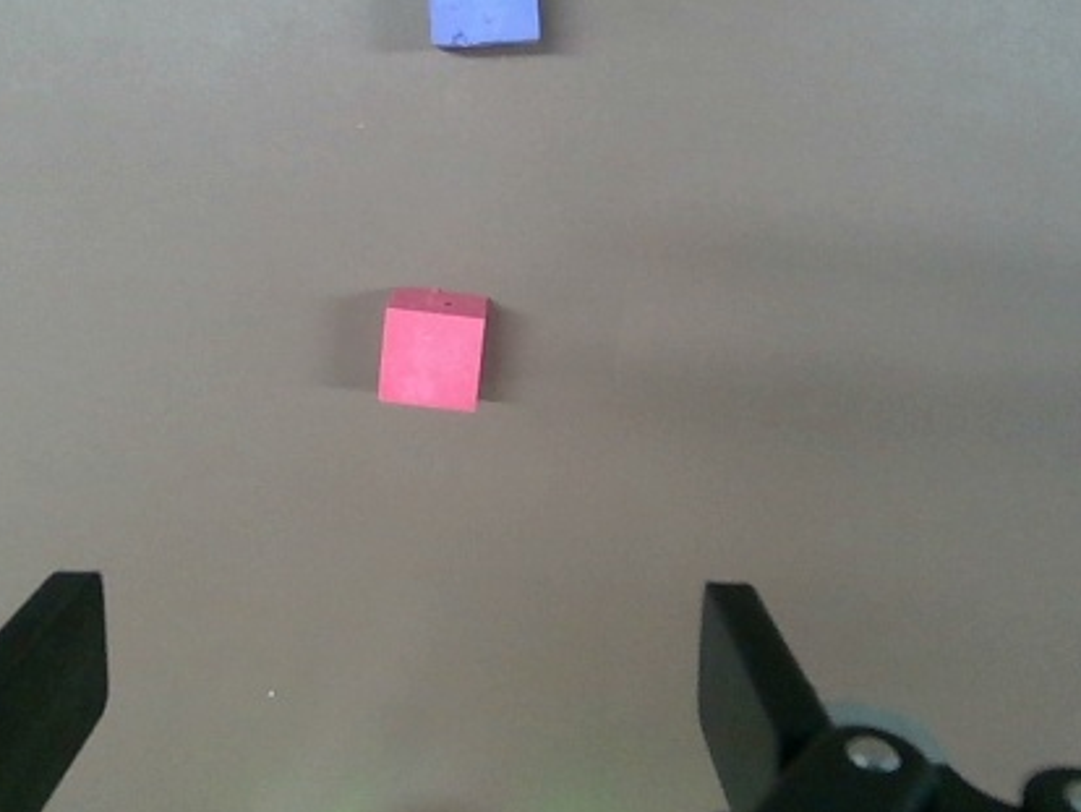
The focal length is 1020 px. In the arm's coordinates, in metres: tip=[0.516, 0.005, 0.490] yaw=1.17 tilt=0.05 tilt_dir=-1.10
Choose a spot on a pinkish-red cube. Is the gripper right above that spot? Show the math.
Pinkish-red cube: pixel (434, 330)
Going straight down, the gripper lands at: (478, 254)
Gap right in the image ≈ -0.025 m
Gap up in the image ≈ -0.038 m
Image right, in the arm's axes = (cos(yaw), sin(yaw)) = (cos(1.17), sin(1.17)) = (0.390, 0.921)
Image up, in the arm's axes = (-sin(yaw), cos(yaw)) = (-0.921, 0.390)
Move = gap right · image right + gap up · image up = -0.025 · (0.390, 0.921) + (-0.038) · (-0.921, 0.390) = (0.025, -0.038) m
New position = tip + move = (0.516, 0.005) + (0.025, -0.038) = (0.541, -0.033) m
Length of the move = √(0.025² + (-0.038)²) = 0.045 m
Lined up (within 0.02 m)? 0.045 ≥ 0.02, so no
